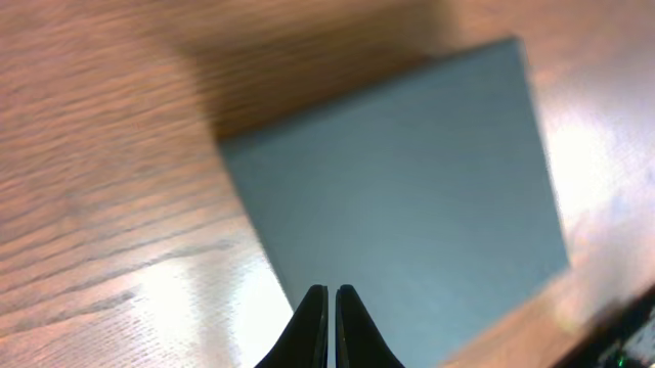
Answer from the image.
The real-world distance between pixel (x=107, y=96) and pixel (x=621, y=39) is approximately 52.0 centimetres.
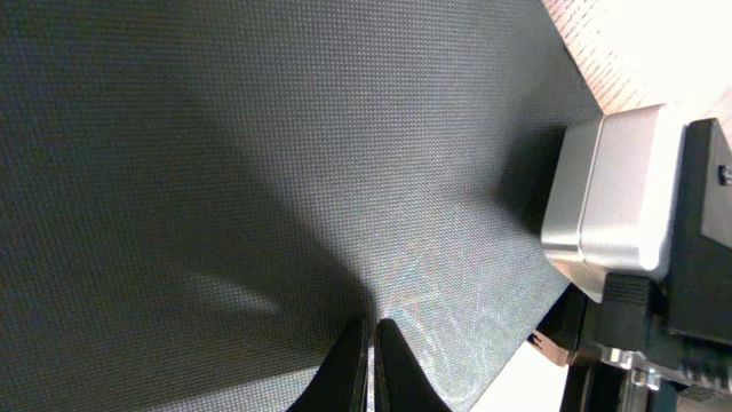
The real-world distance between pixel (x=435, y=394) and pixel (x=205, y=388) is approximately 5.0 centimetres.
